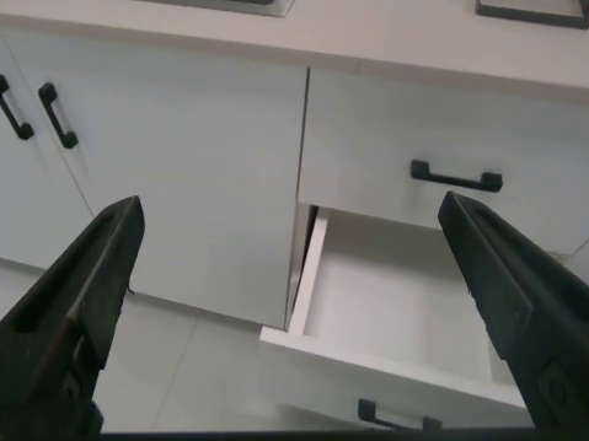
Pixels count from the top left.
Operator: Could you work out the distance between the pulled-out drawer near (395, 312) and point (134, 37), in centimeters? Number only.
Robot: 53.8
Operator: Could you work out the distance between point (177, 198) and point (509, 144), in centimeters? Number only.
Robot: 43.6
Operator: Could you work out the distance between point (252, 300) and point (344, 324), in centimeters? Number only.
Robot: 21.6
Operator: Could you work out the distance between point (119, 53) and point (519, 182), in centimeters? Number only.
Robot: 46.5
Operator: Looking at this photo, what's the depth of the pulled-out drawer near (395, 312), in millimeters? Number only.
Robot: 666
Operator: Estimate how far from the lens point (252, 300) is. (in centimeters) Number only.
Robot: 78.6
